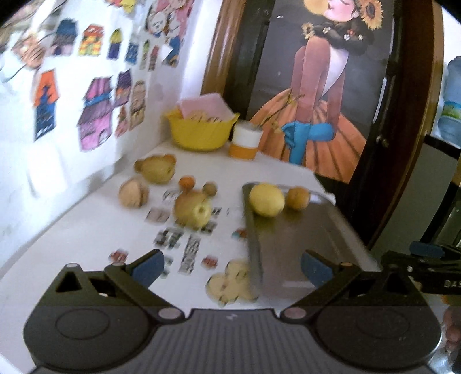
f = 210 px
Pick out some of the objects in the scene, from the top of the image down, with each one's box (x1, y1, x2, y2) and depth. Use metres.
- pink plastic container: [178, 93, 235, 121]; 0.579 m
- yellow plastic basket: [165, 108, 239, 152]; 0.533 m
- white and orange pot: [229, 121, 262, 161]; 0.563 m
- brown pear: [134, 156, 175, 184]; 0.358 m
- brown round fruit: [178, 176, 196, 192]; 0.376 m
- small brown ball: [118, 178, 149, 208]; 0.286 m
- brown round fruit: [202, 182, 218, 197]; 0.379 m
- yellow round fruit: [249, 183, 285, 217]; 0.345 m
- gray metal tray: [242, 183, 380, 299]; 0.302 m
- brown round fruit: [286, 187, 310, 211]; 0.393 m
- brown pear: [173, 190, 212, 229]; 0.264 m

